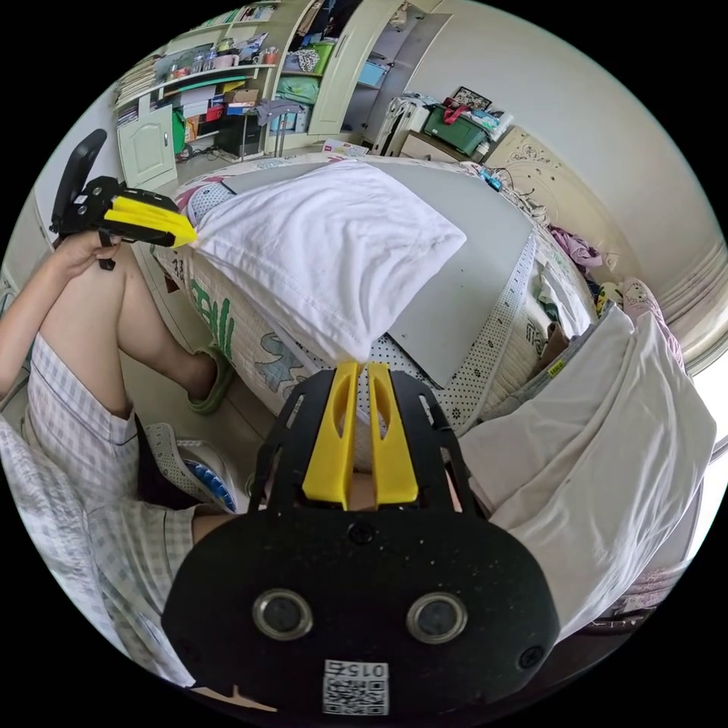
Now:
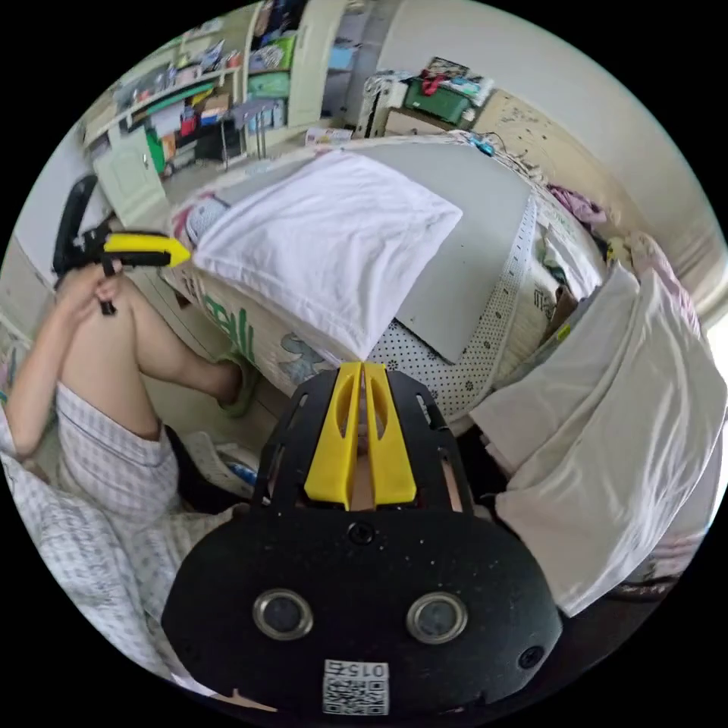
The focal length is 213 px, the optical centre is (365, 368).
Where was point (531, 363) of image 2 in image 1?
[519, 397]
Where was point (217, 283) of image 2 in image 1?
[206, 268]
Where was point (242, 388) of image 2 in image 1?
[214, 385]
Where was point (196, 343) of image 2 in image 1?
[176, 329]
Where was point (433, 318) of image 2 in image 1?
[426, 337]
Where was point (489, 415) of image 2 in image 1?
[474, 446]
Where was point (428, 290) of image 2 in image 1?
[424, 308]
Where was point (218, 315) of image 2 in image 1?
[202, 303]
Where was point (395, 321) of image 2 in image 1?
[386, 335]
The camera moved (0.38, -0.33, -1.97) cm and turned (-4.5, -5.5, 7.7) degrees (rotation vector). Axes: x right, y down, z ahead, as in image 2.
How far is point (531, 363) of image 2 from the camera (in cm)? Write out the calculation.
In image 1: (519, 397)
Lens distortion: too large to triangulate
Estimated depth ~ 24.6 cm
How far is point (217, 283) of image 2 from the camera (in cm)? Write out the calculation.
In image 1: (206, 268)
Lens distortion: too large to triangulate
Estimated depth ~ 27.2 cm
